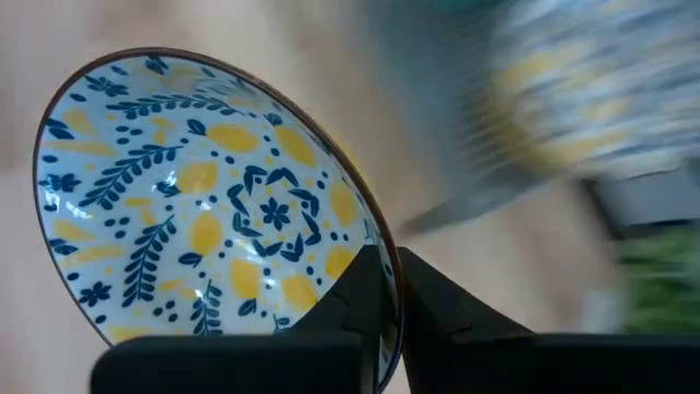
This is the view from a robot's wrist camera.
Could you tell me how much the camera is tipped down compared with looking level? about 75°
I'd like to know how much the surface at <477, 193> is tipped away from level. about 2°
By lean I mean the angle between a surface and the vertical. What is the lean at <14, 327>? about 90°
